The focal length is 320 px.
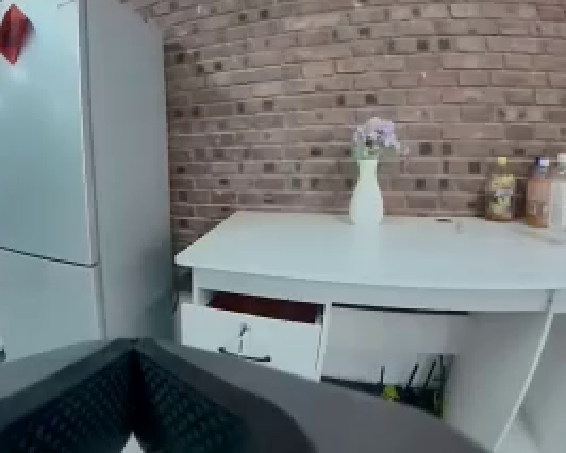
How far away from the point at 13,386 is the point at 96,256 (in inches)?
32.89

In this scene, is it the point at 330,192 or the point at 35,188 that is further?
the point at 330,192

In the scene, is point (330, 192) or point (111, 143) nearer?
point (111, 143)

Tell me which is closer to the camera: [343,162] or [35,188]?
[35,188]

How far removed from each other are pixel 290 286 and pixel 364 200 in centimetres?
43.3

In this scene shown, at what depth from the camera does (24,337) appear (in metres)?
0.856

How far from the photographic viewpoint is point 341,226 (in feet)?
3.498

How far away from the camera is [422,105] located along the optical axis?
112.8 cm

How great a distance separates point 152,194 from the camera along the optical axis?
1079mm

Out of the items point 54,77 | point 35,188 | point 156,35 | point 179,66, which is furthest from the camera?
point 179,66

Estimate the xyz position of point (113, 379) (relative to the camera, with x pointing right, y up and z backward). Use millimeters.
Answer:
(-48, -50, -86)

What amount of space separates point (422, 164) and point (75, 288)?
119.2 centimetres

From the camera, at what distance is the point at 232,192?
1.274 m

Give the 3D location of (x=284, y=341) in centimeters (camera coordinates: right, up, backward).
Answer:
(1.1, -23.2, -67.5)

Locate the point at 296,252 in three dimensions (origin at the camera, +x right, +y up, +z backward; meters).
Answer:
(0.034, -0.060, -0.806)

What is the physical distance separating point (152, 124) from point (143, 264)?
51.5 centimetres

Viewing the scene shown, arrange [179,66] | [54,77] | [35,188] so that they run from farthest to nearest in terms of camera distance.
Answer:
[179,66]
[35,188]
[54,77]

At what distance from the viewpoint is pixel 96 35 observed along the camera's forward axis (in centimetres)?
67.6

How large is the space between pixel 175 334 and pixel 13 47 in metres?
1.336

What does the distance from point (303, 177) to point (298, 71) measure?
387 millimetres

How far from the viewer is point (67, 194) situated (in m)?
0.702

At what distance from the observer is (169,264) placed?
4.203 feet

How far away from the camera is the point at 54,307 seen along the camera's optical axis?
79.8 cm
